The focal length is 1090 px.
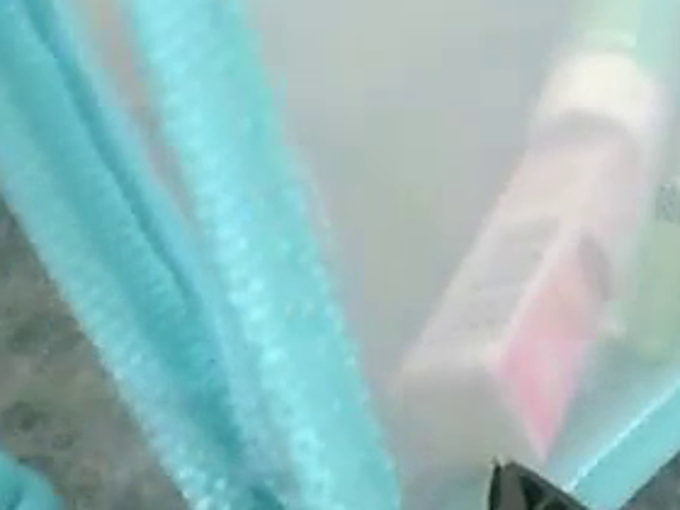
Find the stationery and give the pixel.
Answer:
[554, 219]

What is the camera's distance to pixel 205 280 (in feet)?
0.329

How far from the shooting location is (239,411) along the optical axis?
0.102 meters

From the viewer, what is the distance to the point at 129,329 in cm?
9.9

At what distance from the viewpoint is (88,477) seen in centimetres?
20.9

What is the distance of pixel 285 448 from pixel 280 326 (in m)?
0.011

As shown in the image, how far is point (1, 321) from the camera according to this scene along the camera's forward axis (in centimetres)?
21.3

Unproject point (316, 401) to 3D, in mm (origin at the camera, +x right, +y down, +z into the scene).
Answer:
(-2, 13, 100)

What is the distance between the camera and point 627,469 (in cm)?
19.9

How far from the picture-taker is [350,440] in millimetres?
101

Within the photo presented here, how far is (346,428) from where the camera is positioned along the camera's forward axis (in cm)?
10.1

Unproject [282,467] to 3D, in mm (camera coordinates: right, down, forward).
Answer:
(-5, 19, 101)
